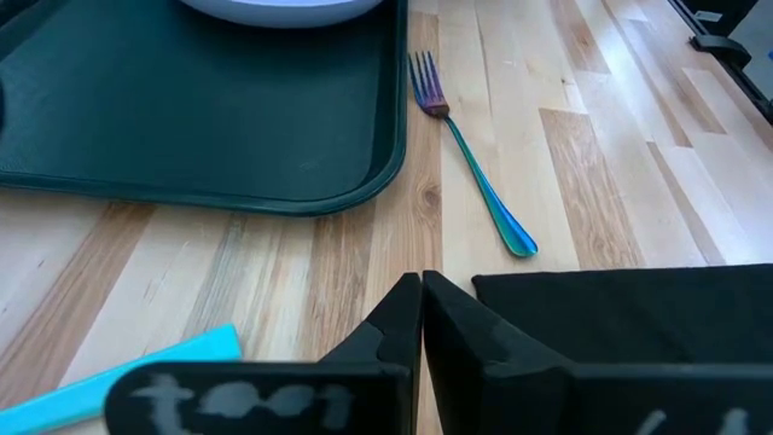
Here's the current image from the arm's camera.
Question: Taking the top-left corner as the origin, which would have the maximum y pixel coordinate, the fork seen at (470, 169) or the flat black rectangle seen at (628, 315)?
Answer: the flat black rectangle

Question: Suppose a robot must pull the flat black rectangle seen at (628, 315), not push it, so it ends up further off-centre in the image. Which side of the flat black rectangle seen at (628, 315) should the gripper hold, left or right?
Answer: right

Question: Which edge should a side-to-side scan start from, right or left, if the fork seen at (470, 169) is meant to come after the flat black rectangle seen at (628, 315)?
Answer: right

Question: Which direction, right or left, in the camera's frame, would you tell someone to slide the fork seen at (470, 169) so it sits level with the gripper side to side?
Answer: left

